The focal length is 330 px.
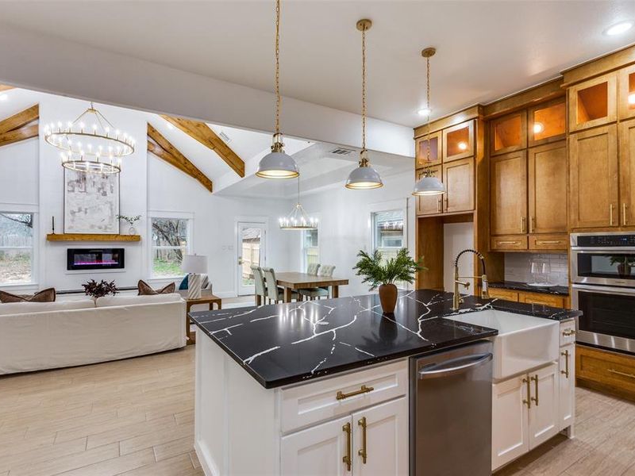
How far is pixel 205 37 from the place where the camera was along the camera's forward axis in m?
2.58

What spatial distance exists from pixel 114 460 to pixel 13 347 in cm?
225

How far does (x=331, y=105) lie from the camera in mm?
3845

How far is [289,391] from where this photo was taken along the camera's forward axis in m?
1.21

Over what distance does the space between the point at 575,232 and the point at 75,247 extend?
811 centimetres

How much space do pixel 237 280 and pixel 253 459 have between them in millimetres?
7486

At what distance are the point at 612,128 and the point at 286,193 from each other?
667 cm

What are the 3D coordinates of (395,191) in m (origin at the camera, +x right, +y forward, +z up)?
(1.35, 5.75, 0.80)

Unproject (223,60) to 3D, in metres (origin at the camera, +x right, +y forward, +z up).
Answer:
(-0.83, 2.90, 1.56)

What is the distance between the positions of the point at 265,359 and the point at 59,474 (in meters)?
1.76

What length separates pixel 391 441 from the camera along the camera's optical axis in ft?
4.89

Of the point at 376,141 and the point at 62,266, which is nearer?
the point at 376,141

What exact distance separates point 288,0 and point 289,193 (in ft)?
21.3

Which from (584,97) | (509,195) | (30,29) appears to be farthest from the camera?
(509,195)

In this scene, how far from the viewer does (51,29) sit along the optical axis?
2.46 m

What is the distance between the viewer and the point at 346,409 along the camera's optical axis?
4.42 ft

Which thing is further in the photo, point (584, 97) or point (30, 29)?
point (584, 97)

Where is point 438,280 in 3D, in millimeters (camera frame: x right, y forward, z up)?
(1765, 4869, -620)

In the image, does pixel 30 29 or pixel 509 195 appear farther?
pixel 509 195

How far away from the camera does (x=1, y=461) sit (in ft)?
6.87

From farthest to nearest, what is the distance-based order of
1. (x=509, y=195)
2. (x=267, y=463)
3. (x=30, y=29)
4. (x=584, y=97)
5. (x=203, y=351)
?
(x=509, y=195) → (x=584, y=97) → (x=30, y=29) → (x=203, y=351) → (x=267, y=463)

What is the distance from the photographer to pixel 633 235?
2772 mm

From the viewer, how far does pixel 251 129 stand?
3444mm
